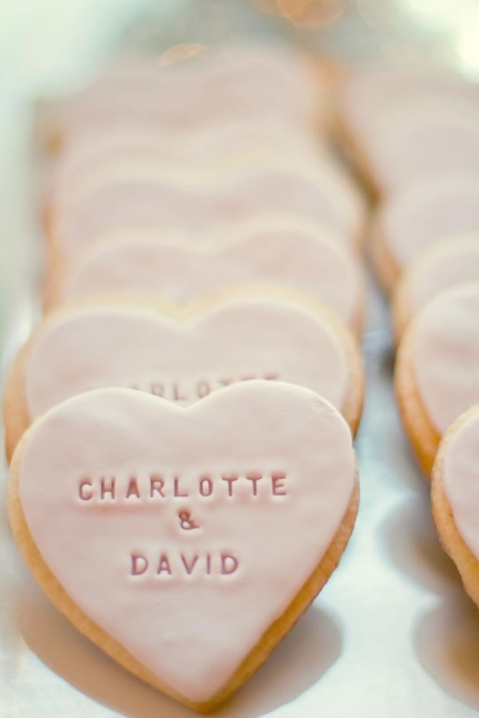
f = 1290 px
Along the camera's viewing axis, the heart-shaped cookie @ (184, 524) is 25.9 cm out.
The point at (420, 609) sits 27.0 cm from the camera.
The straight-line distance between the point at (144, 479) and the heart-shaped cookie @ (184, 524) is 1.2 cm.
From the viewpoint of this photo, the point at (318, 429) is 26.5 cm away.
